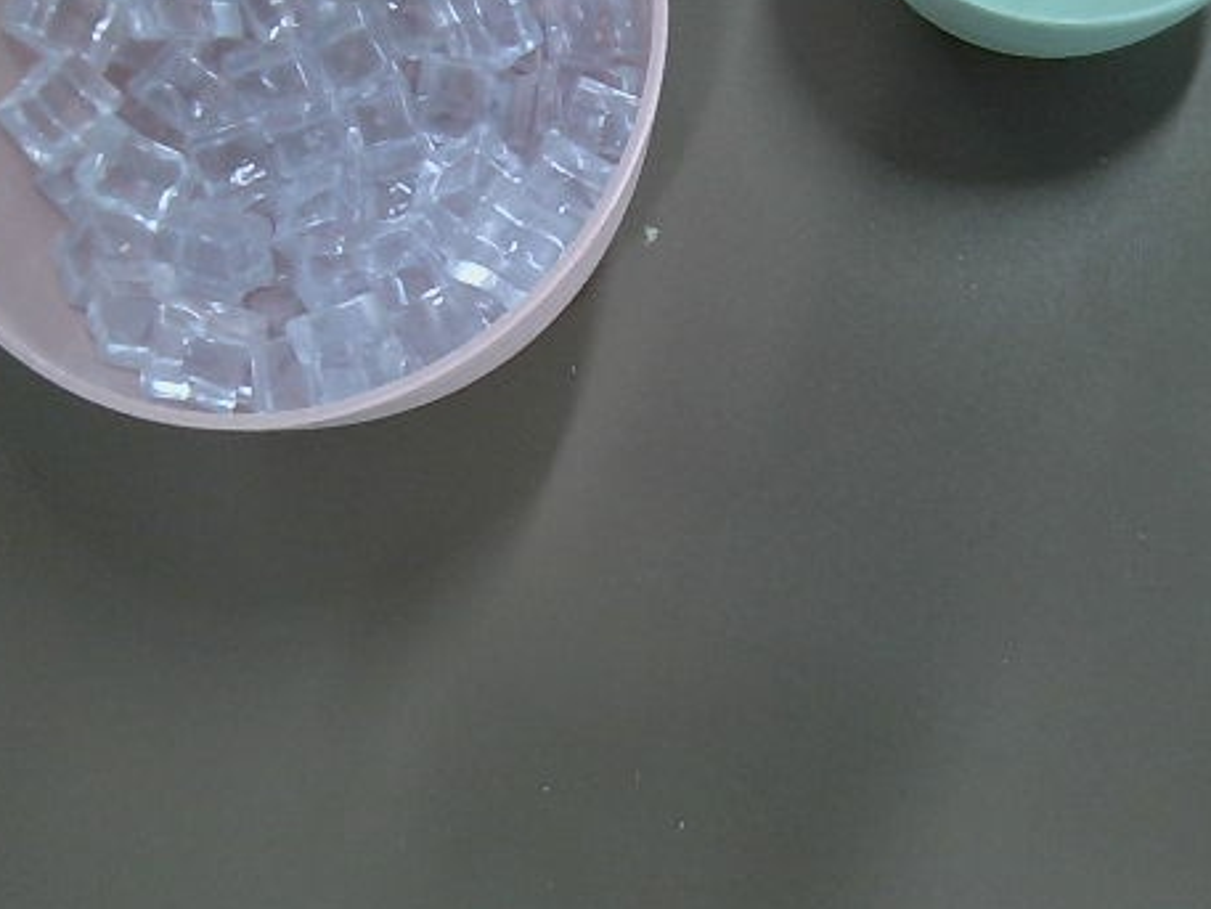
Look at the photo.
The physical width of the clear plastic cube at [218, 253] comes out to 31 millimetres.
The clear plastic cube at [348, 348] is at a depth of 311 millimetres.
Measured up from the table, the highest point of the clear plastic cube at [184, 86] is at 52 millimetres.
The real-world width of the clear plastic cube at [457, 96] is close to 26 millimetres.
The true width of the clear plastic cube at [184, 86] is 21 millimetres.
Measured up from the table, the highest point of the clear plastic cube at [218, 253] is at 50 millimetres.
